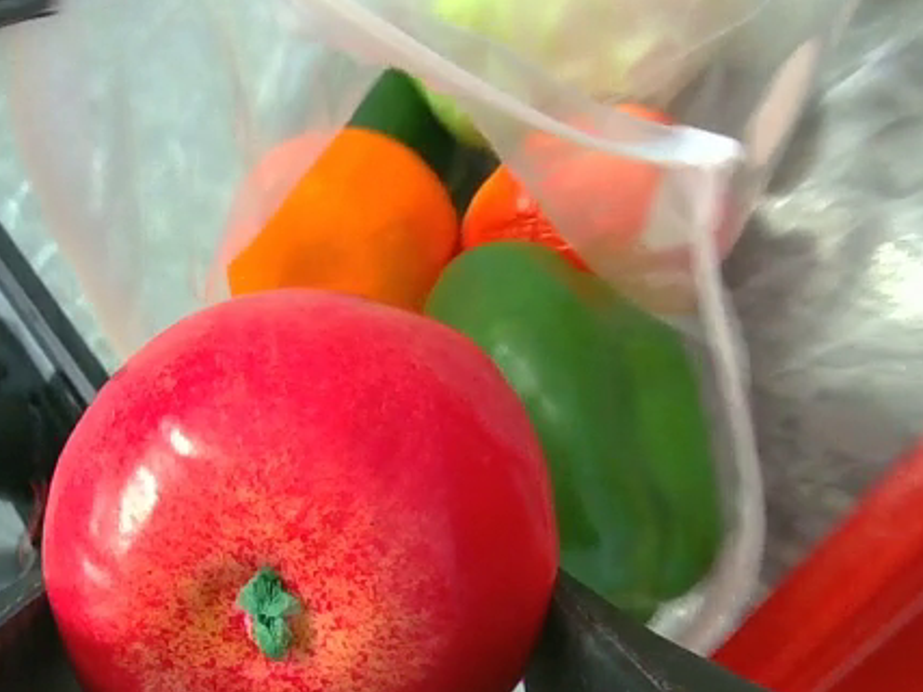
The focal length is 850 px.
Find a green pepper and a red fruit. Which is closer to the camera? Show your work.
Green pepper: at (604, 379), depth: about 19.1 cm
Red fruit: at (314, 463), depth: about 10.2 cm
Compare the depths: 10.2 < 19.1
Closer: red fruit
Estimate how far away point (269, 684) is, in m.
0.10
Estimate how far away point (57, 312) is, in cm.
52.2
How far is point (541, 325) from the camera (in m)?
0.19
